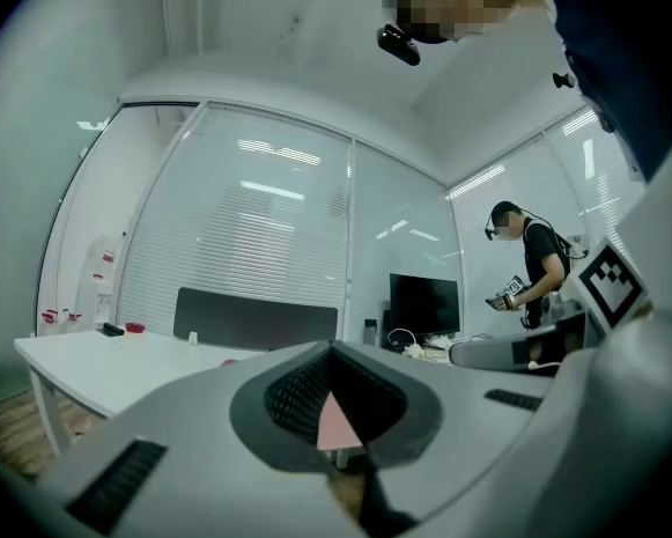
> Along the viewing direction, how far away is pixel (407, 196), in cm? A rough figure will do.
That's 144 cm.
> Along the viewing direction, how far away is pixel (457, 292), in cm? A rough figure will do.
That's 116 cm.
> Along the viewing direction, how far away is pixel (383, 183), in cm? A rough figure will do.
That's 135 cm.
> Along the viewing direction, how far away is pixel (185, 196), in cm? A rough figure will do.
That's 74 cm.
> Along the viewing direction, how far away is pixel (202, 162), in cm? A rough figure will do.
That's 81 cm.
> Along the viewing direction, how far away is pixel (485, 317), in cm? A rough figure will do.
That's 128 cm.
